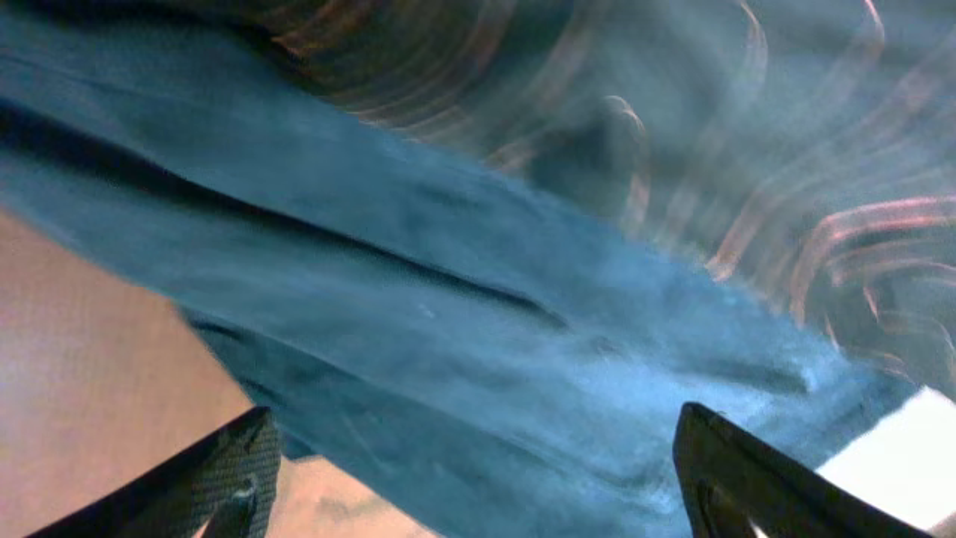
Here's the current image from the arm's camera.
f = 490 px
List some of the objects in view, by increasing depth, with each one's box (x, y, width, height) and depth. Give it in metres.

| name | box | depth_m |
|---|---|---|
| dark patterned fabric | [172, 0, 784, 396] | 0.129 |
| blue cloth | [0, 3, 914, 534] | 0.172 |

